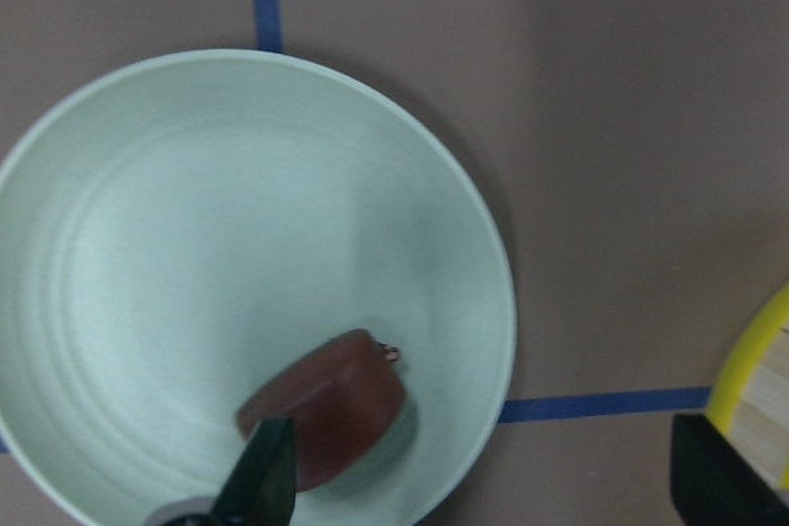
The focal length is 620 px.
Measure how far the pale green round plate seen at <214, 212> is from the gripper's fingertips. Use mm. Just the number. 140
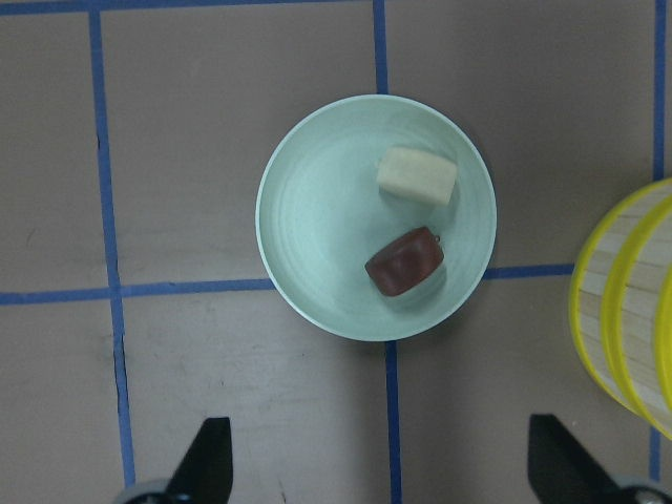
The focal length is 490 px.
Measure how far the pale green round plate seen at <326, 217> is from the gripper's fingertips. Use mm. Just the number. 278
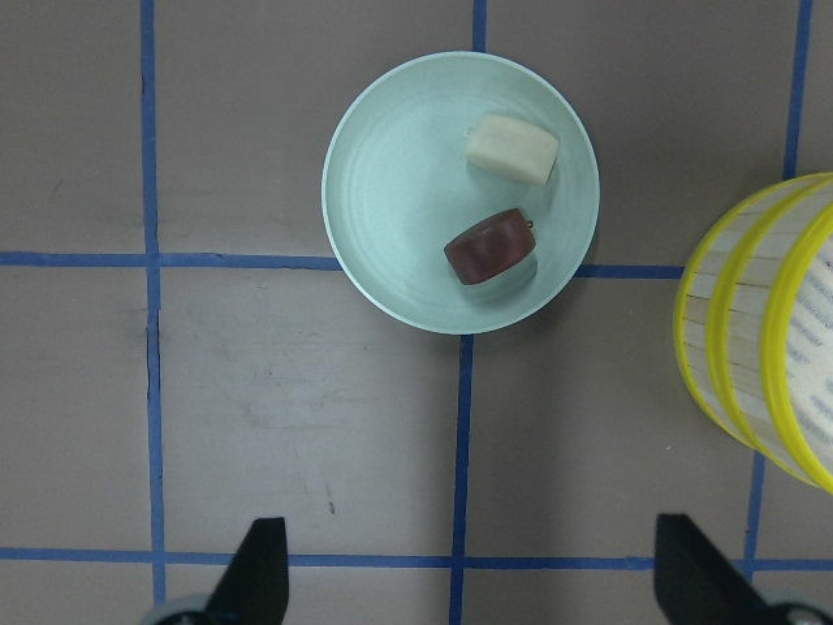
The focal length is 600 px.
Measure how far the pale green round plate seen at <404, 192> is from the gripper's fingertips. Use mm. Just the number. 328
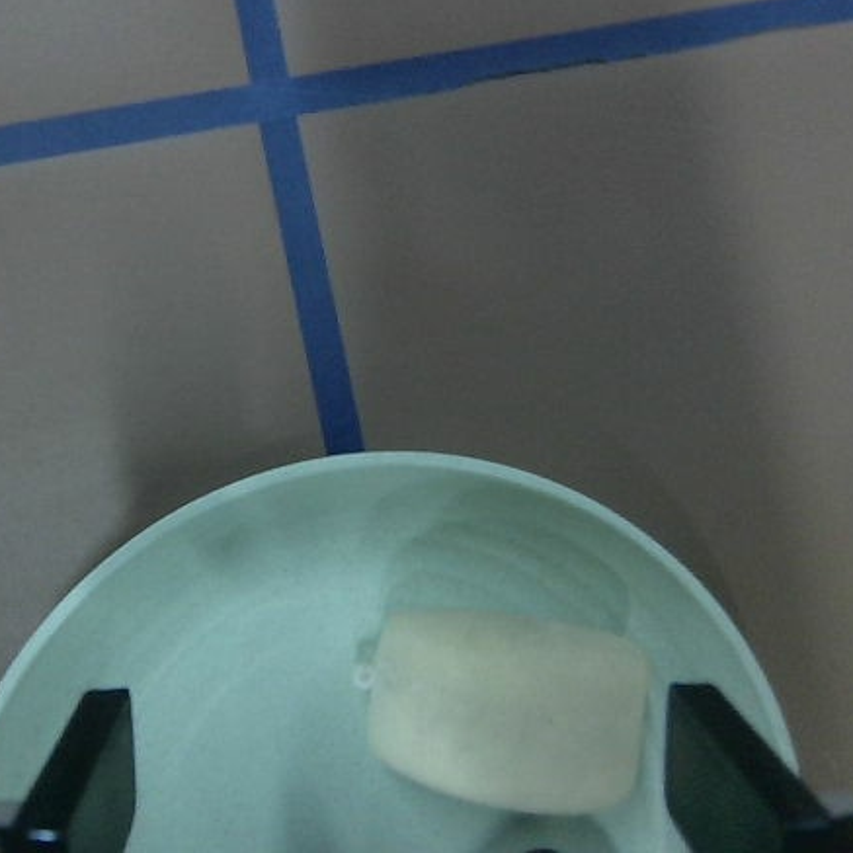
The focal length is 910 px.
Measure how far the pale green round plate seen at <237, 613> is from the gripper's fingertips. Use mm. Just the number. 70
